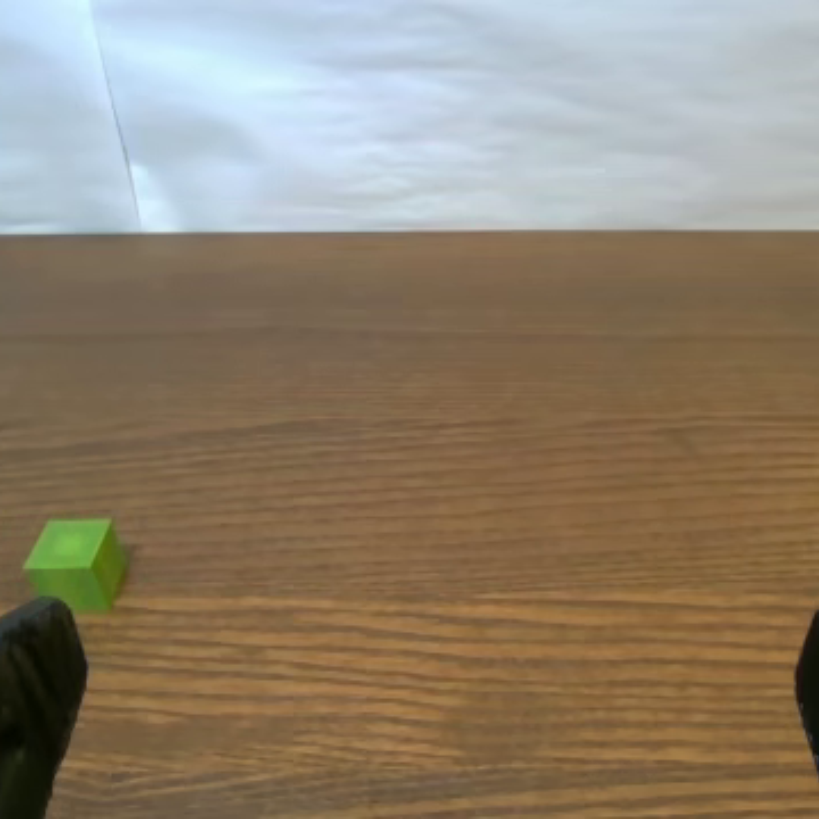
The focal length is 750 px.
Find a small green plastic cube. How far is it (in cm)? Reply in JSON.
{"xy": [78, 556], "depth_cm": 29.0}
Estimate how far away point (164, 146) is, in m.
0.579
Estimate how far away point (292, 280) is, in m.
0.542
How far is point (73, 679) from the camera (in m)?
0.099
